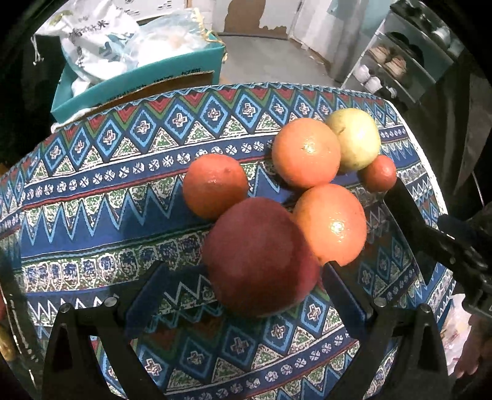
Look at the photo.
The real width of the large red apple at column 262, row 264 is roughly 0.056 m.
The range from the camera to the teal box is 0.272 m.
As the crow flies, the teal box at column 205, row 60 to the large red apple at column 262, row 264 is 0.368 m.
